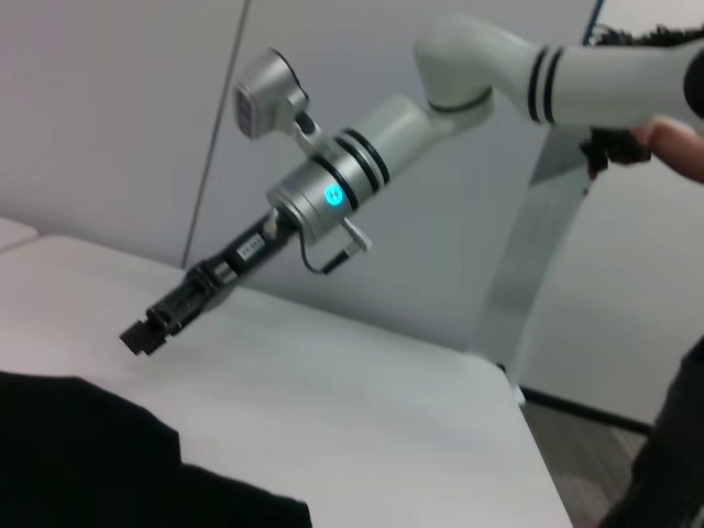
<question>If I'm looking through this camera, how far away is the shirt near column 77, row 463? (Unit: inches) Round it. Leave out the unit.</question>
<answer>15</answer>
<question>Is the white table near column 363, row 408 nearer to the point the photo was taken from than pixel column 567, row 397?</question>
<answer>yes</answer>
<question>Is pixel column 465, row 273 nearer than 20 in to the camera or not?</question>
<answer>no</answer>
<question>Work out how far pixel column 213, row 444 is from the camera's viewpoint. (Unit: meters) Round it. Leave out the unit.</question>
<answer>0.47</answer>
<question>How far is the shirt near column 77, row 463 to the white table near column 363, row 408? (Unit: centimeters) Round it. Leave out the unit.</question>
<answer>27</answer>
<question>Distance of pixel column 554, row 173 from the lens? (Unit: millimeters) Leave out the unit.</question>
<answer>2022</answer>
